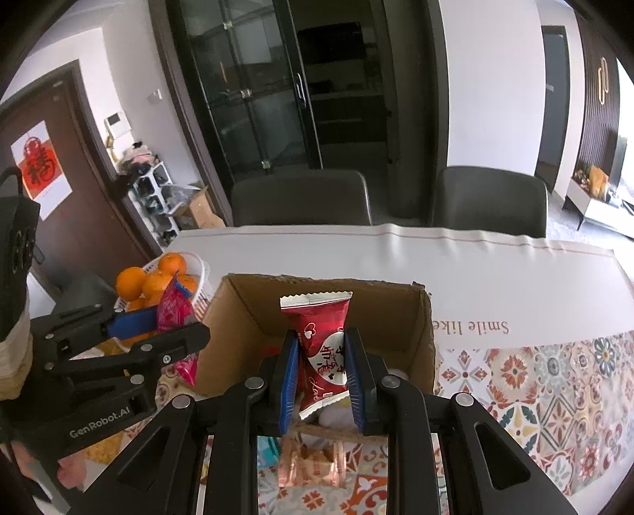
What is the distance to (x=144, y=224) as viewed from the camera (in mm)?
1599

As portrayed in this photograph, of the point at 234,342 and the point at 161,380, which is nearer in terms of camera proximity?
the point at 234,342

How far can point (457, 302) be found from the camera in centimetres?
37.6

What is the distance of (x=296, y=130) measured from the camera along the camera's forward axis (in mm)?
1263

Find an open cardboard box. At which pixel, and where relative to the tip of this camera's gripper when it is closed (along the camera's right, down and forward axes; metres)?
(426,333), offset (0.098, 0.020, 0.079)

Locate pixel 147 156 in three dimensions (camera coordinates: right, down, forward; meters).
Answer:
(-1.258, -0.842, 1.291)

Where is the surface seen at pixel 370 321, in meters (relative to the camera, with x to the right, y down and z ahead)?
(0.060, 0.059, 0.286)

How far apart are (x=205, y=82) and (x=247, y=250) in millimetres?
1355

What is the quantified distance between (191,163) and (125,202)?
0.628 m

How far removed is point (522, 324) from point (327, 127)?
3.099 metres

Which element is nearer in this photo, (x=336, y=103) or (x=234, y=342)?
(x=234, y=342)

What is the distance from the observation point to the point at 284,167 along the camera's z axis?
1.482 meters

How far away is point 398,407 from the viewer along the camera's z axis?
6.3cm

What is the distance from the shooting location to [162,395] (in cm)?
33.5

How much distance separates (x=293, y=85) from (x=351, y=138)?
1.934 metres

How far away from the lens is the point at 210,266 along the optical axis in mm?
555

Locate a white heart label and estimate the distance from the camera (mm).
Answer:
[324,350], 109 mm

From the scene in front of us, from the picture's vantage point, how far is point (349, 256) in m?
0.498

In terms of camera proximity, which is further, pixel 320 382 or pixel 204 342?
pixel 204 342
